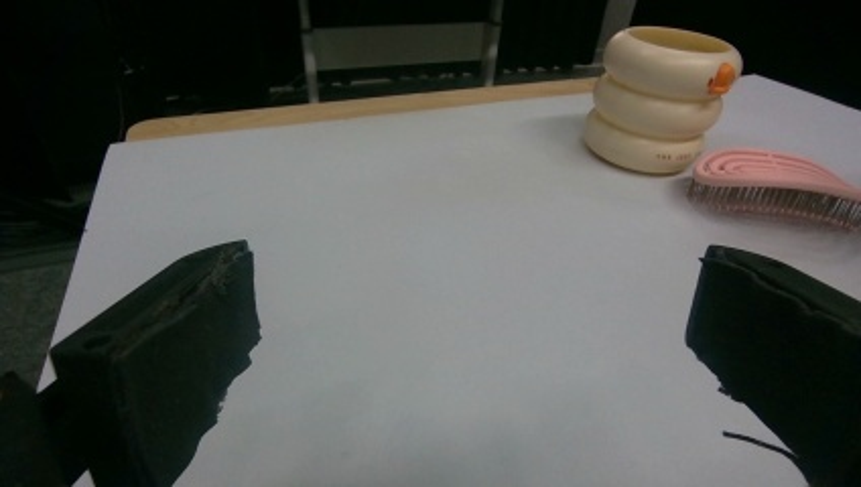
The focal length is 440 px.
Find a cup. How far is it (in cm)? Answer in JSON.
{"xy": [671, 65], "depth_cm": 32.1}
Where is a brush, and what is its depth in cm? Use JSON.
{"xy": [766, 183], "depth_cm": 31.5}
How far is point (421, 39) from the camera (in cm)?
175.4
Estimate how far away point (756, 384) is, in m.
0.077
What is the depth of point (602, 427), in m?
0.193
